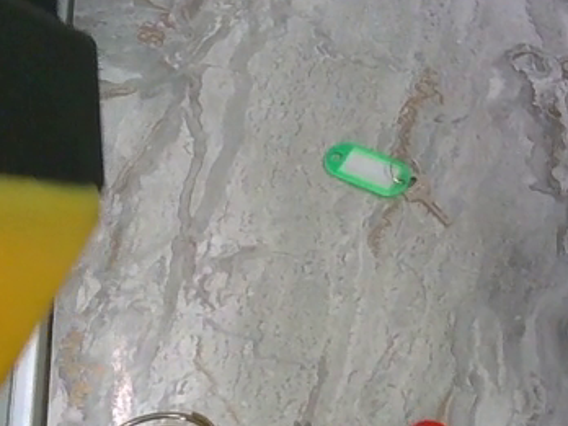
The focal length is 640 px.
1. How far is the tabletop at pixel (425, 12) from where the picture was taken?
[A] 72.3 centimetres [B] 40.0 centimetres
B
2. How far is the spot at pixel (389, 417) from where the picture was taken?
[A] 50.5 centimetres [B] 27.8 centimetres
B
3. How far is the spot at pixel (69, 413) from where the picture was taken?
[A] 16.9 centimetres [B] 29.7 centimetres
B
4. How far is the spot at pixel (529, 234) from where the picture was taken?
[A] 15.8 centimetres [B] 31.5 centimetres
B
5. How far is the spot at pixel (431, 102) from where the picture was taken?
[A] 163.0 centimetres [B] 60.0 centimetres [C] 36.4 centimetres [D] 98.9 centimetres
C
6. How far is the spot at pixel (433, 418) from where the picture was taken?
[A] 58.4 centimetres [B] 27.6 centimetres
B
